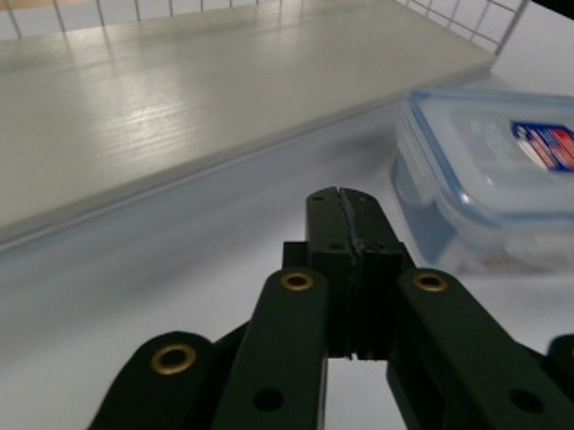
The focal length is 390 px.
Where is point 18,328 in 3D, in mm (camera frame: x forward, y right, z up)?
(153, -104, -44)

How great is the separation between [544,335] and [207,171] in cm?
18.7

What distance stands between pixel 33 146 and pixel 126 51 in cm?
10.4

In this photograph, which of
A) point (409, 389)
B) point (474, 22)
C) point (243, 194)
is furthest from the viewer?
point (474, 22)

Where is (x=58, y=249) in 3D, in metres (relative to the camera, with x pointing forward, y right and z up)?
(0.177, -0.102, -0.016)

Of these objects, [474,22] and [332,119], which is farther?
[474,22]

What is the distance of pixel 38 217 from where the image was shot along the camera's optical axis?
177 millimetres

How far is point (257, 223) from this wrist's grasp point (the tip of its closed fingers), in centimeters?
9.2

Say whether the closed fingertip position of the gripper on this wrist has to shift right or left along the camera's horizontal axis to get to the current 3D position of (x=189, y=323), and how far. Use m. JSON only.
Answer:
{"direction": "left", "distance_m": 0.054}

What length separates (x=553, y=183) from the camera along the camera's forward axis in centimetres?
16.5

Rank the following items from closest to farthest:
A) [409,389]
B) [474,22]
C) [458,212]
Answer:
[409,389]
[458,212]
[474,22]

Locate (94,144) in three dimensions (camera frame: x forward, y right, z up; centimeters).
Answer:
(20.5, -10.0, 3.7)

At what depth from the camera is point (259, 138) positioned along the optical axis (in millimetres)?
227

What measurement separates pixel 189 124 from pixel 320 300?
179mm

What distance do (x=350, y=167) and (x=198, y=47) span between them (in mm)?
145

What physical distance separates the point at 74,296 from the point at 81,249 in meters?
0.024

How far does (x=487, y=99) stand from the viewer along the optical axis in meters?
0.203

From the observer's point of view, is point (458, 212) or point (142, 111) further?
point (142, 111)

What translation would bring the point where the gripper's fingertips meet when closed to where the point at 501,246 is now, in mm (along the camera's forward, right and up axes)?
(42, 74, -5)

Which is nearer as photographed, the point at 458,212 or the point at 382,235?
the point at 382,235

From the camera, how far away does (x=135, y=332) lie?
0.157 meters

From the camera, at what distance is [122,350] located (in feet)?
0.499

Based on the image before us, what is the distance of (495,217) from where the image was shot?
15.0 centimetres

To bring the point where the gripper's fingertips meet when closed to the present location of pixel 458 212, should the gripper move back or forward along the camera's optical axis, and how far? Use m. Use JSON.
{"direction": "forward", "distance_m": 0.043}

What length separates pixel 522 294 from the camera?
190mm

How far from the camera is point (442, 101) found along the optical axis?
199mm

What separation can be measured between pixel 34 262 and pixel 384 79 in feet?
0.803
